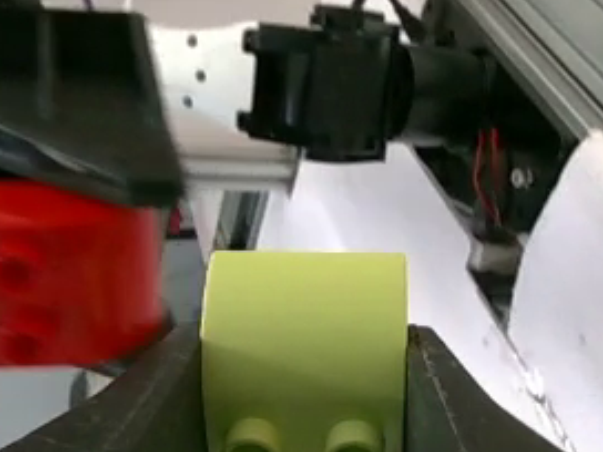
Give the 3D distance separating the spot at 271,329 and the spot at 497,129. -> Close to 0.428 m.
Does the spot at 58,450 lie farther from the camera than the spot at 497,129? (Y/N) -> N
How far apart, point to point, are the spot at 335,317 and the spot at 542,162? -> The distance is about 0.387 m.
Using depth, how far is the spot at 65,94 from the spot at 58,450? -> Approximately 0.123 m.
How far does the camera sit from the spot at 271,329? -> Depth: 0.133 m.
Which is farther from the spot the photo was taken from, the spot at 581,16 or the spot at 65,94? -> I think the spot at 581,16.
